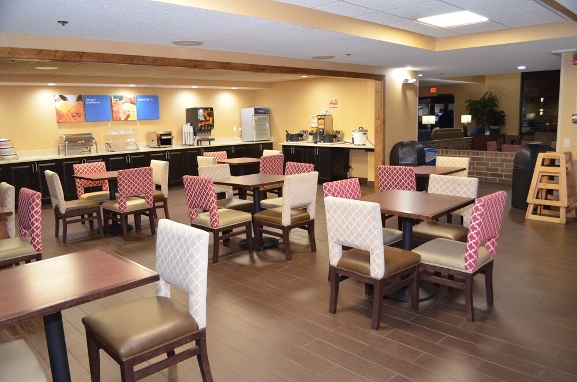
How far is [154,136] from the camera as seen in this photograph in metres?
10.7

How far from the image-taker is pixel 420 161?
8.45m

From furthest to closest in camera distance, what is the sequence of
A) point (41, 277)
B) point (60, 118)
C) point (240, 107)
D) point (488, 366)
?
point (240, 107)
point (60, 118)
point (488, 366)
point (41, 277)

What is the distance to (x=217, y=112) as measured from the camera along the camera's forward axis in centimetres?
1203

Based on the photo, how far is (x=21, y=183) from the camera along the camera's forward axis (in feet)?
27.7

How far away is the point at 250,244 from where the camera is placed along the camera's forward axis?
532cm

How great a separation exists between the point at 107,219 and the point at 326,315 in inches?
161

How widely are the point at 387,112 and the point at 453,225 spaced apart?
4956 millimetres

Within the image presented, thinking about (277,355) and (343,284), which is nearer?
(277,355)

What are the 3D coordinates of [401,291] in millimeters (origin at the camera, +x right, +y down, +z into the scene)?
(1005, 897, 3932)

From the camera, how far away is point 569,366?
9.15ft

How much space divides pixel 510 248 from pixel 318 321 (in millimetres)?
2934

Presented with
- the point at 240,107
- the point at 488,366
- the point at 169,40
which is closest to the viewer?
the point at 488,366

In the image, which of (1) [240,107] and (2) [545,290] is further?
(1) [240,107]

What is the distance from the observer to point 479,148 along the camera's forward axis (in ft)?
44.8

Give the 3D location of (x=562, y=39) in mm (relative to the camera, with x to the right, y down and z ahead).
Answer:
(3632, -2009, 5855)

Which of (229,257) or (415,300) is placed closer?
(415,300)

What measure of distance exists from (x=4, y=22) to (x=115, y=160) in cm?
568

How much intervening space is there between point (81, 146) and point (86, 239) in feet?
12.7

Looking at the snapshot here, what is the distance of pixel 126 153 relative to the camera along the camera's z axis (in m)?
9.63

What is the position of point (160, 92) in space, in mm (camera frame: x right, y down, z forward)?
(-3186, -2441, 10953)

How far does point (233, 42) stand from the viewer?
544 centimetres

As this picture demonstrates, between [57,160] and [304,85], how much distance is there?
6.09 meters
